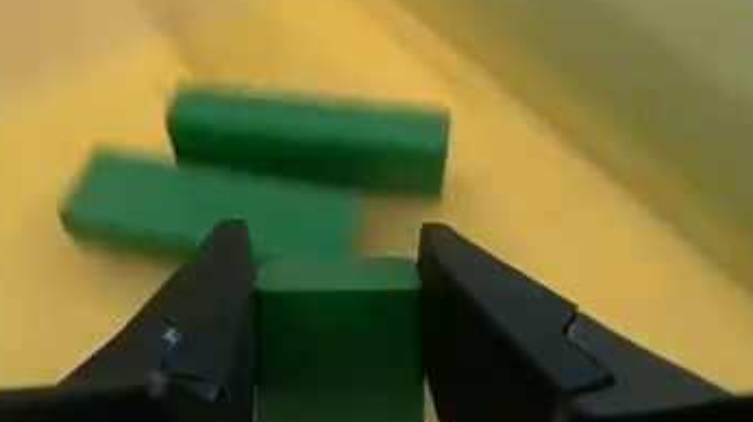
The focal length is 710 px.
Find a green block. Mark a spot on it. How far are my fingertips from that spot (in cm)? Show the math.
Where the fingertips would meet: pixel (364, 253), depth ≈ 10.9 cm
Green block: pixel (342, 142), depth ≈ 18.1 cm
Forward = object depth − fingertip depth = 18.1 − 10.9 = 7.2 cm
Right of the fingertips ≈ 0.1 cm
Down from the fingertips ≈ -1.6 cm
Distance = √(forward² + right² + down²) = √(7.2² + 0.1² + (-1.6)²) = 7.4 cm
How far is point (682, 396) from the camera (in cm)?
5.9
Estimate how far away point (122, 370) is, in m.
0.062
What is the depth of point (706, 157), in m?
0.176
